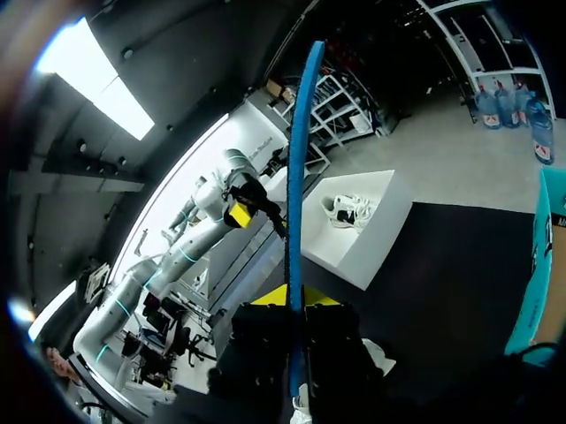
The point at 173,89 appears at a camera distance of 7.7 feet.
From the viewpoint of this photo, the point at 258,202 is 1.3 feet away.
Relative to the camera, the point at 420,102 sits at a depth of 8.1 feet.
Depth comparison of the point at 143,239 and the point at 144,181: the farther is the point at 144,181.
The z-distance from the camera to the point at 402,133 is 7.5 feet.
